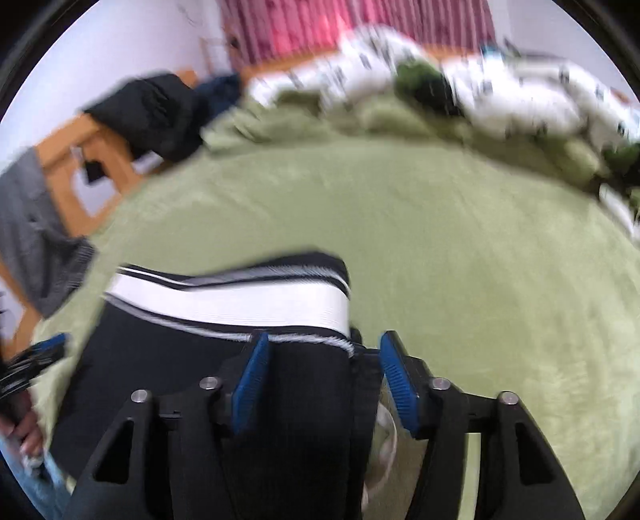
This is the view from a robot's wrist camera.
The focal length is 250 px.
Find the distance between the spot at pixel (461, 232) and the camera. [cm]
26.5
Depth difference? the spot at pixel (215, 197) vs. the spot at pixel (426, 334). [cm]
24.9
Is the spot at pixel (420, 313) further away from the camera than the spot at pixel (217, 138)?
No
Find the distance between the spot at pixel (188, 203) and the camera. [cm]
45.7
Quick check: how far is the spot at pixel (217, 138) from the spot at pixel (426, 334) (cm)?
76.2
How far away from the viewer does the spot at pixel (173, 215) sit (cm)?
43.5
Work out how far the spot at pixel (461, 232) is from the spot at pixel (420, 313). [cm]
13.2
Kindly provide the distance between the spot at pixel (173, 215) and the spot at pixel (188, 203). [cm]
4.2
